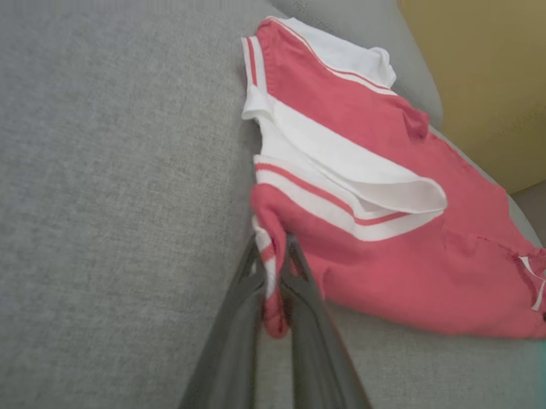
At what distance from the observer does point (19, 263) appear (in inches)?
3.11

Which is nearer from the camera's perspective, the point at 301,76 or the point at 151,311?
the point at 151,311

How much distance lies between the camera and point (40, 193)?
8.9 cm

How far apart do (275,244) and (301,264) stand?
12 mm

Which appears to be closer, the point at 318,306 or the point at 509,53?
the point at 318,306

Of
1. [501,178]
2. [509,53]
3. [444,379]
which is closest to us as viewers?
[444,379]

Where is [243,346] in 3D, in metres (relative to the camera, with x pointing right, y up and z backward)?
(-0.007, -0.032, -0.061)

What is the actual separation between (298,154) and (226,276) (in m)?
0.074

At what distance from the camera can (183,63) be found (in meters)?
0.153

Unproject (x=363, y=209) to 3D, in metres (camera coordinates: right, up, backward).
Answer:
(0.050, -0.003, -0.154)

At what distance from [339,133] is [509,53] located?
75.6 cm

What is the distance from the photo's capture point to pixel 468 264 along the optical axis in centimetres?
21.1

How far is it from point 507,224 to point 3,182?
1.529ft

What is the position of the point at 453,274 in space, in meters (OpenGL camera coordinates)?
(0.128, -0.050, -0.194)

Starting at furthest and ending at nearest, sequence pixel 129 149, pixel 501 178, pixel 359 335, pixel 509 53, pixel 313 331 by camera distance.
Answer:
1. pixel 501 178
2. pixel 509 53
3. pixel 359 335
4. pixel 129 149
5. pixel 313 331

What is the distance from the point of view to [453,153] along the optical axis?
1.092 feet

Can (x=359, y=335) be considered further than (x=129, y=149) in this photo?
Yes

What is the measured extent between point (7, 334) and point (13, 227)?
0.103 ft

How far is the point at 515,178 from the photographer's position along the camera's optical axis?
73.0cm

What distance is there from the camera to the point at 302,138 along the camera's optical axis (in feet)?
0.535

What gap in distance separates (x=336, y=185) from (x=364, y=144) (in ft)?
0.251

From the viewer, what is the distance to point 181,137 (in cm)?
12.9

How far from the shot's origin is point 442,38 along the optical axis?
0.829 meters
